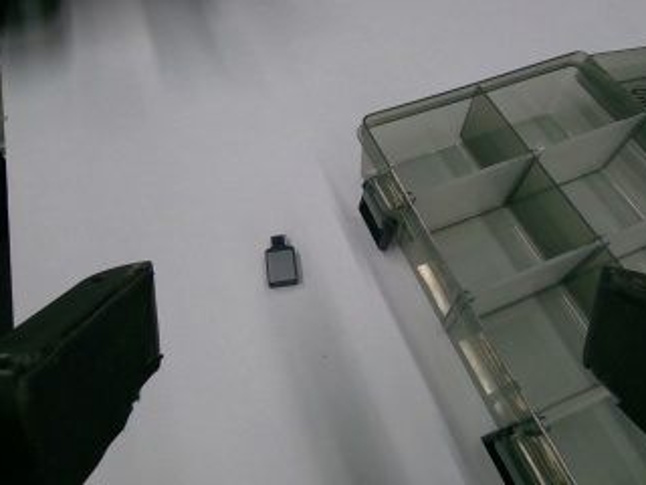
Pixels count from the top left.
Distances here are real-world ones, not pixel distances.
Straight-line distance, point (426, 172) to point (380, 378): 11.5 centimeters.
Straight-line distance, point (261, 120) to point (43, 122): 13.6 centimeters.
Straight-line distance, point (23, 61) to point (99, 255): 17.4 centimeters.
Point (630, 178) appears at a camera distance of 23.1 centimeters.
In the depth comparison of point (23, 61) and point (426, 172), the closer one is point (426, 172).
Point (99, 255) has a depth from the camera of 22.6 centimeters.
